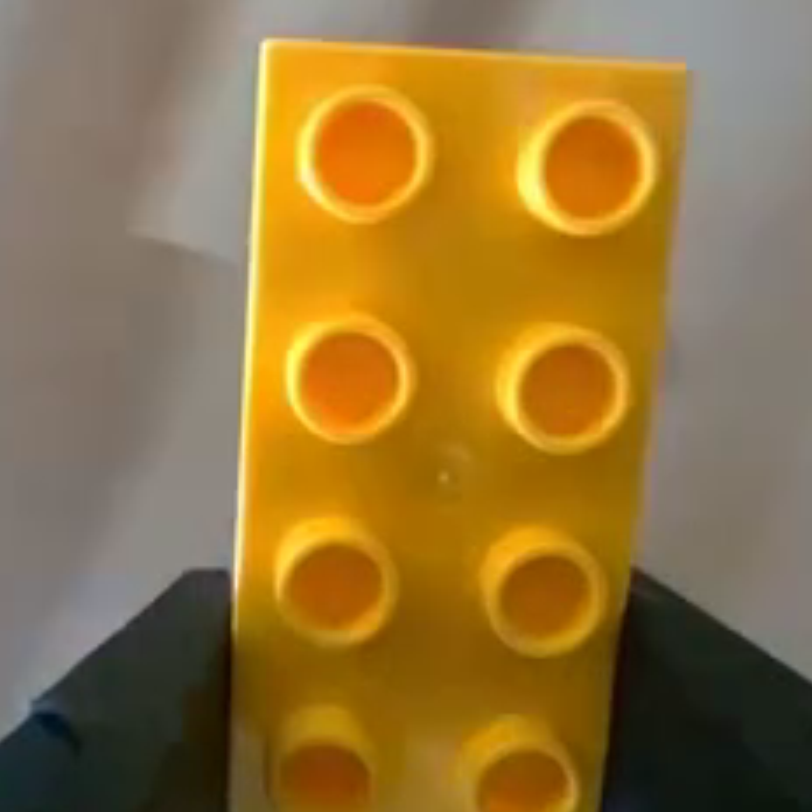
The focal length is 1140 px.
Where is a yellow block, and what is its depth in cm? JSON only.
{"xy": [460, 169], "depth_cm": 8.5}
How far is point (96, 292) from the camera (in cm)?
18.8
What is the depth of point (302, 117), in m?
0.09
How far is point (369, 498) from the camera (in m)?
0.09
